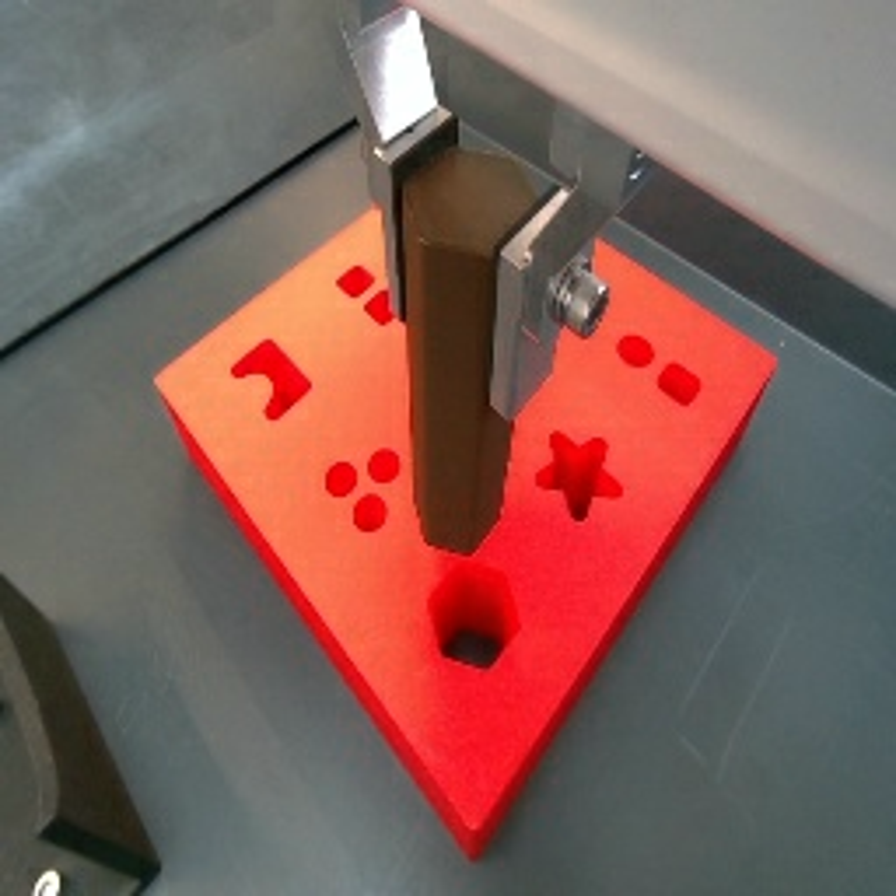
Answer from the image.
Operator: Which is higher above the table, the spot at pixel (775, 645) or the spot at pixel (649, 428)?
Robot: the spot at pixel (649, 428)
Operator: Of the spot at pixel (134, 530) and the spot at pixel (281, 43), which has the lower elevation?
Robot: the spot at pixel (134, 530)
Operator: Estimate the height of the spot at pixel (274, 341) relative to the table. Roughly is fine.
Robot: ~0.05 meters
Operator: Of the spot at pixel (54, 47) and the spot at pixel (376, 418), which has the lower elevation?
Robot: the spot at pixel (376, 418)
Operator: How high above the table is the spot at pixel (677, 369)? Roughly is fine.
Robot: ~0.05 meters
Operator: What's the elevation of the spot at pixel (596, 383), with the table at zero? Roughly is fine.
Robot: ~0.05 meters
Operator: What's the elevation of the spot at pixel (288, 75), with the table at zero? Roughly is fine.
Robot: ~0.04 meters
